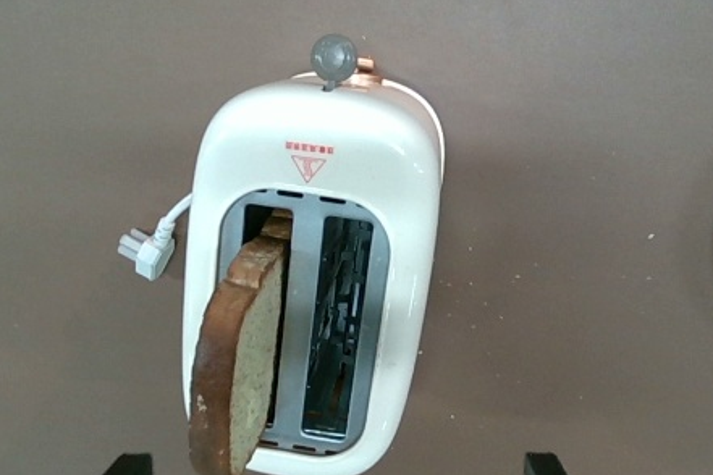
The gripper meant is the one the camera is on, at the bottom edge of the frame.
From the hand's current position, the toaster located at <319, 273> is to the left.
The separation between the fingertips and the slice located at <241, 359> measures 125 mm.
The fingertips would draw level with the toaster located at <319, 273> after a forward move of 170 mm.
